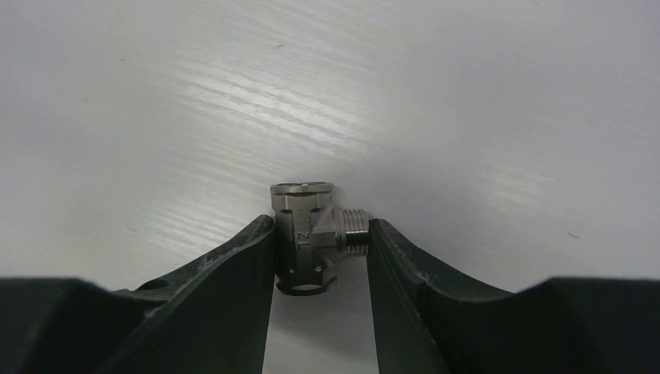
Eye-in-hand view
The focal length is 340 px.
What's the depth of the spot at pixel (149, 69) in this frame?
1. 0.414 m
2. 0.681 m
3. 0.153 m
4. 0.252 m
3
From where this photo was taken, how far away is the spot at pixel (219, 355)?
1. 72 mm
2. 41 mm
1
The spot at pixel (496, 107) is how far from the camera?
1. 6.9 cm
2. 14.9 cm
2
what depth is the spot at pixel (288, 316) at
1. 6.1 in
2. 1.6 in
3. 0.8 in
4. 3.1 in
1
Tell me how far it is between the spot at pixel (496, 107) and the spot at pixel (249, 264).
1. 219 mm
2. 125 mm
2
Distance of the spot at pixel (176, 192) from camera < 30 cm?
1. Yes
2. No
1
